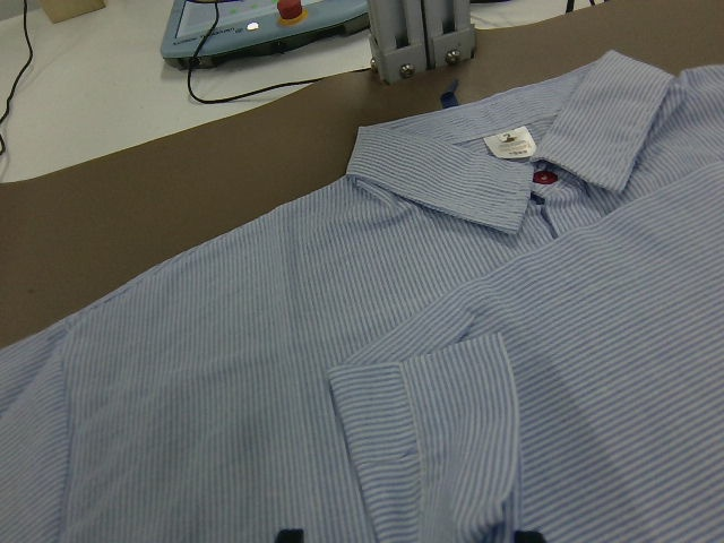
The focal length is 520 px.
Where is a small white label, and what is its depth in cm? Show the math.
Position in the image: (514, 144)
Opposite edges: (491, 151), (533, 139)
Span in pixels = sqrt((533 - 491)^2 + (151 - 139)^2) = 44 px
Physical span: about 2.6 cm
Distance = focal length * physical span / span in pixels = 520 * 2.6 / 44 = 30.7 cm
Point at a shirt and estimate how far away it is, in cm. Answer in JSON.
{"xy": [166, 415], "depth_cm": 23.6}
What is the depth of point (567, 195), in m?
0.268
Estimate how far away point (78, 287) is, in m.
0.302
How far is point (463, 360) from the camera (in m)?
0.225
